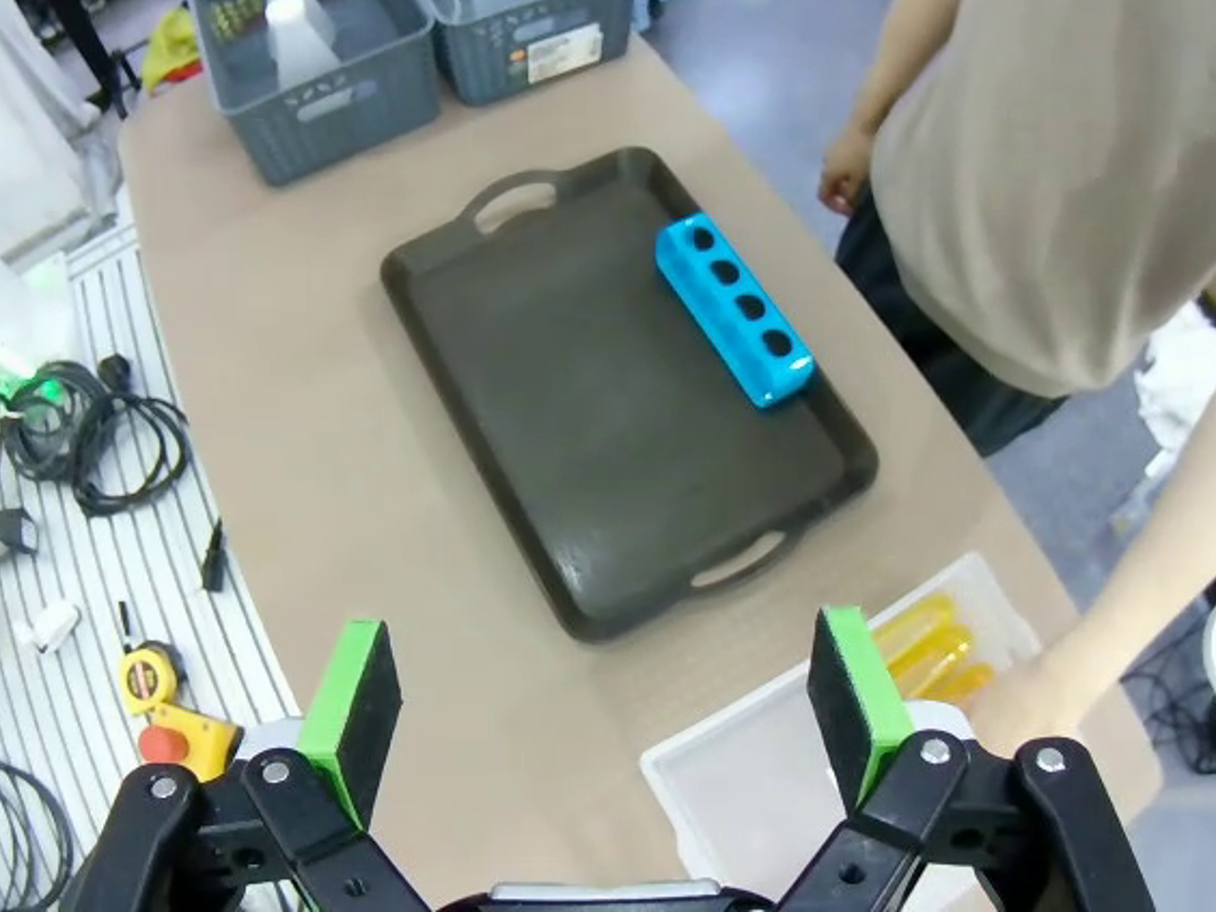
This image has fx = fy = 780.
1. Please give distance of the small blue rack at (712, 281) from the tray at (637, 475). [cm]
16.9
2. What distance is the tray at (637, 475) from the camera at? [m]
0.625
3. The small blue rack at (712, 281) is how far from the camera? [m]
0.629
